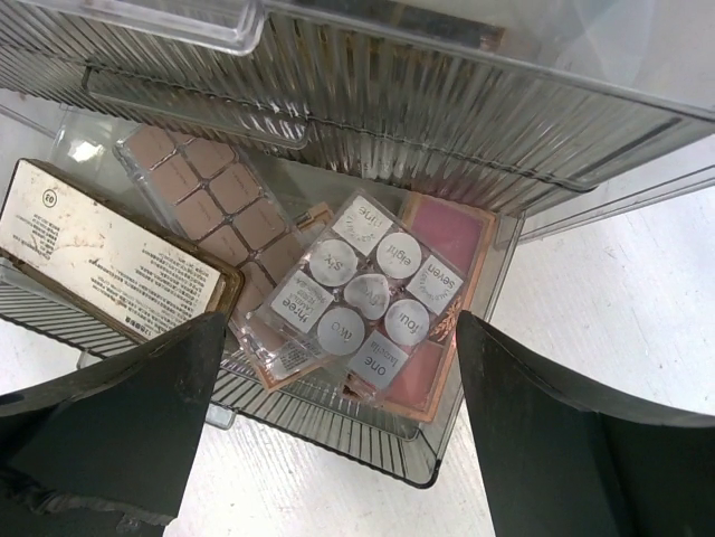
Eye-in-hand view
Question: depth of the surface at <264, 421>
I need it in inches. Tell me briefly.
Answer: The depth of the surface at <264, 421> is 7.0 in.

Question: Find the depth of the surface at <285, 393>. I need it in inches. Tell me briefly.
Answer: The depth of the surface at <285, 393> is 8.4 in.

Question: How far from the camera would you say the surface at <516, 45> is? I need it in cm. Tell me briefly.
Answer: The depth of the surface at <516, 45> is 7.3 cm.

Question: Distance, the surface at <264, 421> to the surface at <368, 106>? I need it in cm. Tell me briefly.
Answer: The real-world distance between the surface at <264, 421> and the surface at <368, 106> is approximately 13.0 cm.

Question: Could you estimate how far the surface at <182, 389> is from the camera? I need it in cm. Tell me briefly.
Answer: Along the camera's viewing axis, the surface at <182, 389> is 11.5 cm out.

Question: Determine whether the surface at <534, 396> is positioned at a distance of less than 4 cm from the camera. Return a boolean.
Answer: false

